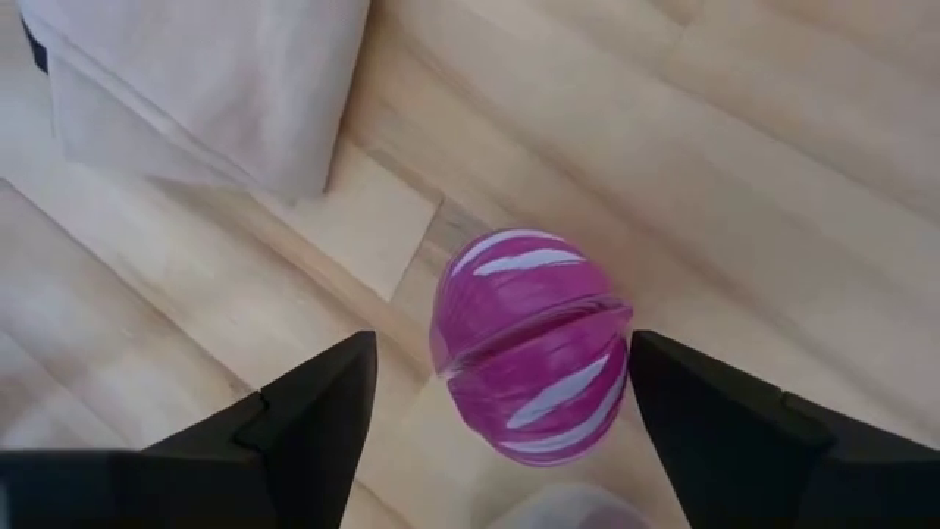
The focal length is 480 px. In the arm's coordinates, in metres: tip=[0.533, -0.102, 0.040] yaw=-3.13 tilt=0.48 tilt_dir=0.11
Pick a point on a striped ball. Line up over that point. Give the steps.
Striped ball: pixel (530, 321)
Spot straight below the gripper: (513, 350)
Error right in the picture ~ 0.007 m
Error up in the picture ~ 0.016 m
Picture right, in the arm's axes = (cos(yaw), sin(yaw)) = (cos(-3.13), sin(-3.13)) = (-1.000, -0.012)
Picture up, in the arm's axes = (-sin(yaw), cos(yaw)) = (0.012, -1.000)
Move = error right * picture right + error up * picture up = 0.007 * (-1.000, -0.012) + 0.016 * (0.012, -1.000) = (-0.007, -0.016) m
Target = tip + move = (0.533, -0.102) + (-0.007, -0.016) = (0.526, -0.118) m
Distance to move = sqrt((-0.007)**2 + (-0.016)**2) = 0.017 m
Lined up already (within 0.02 m)? 0.017 < 0.02, so yes
